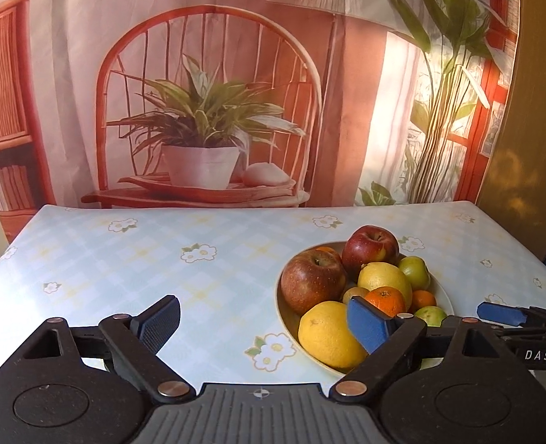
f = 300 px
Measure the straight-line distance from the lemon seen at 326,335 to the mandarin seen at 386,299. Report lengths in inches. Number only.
2.1
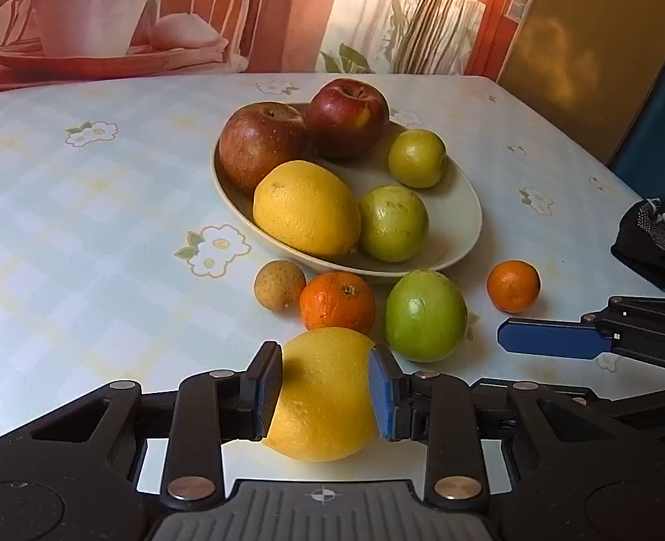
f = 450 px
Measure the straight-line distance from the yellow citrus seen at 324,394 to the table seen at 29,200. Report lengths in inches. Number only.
9.0
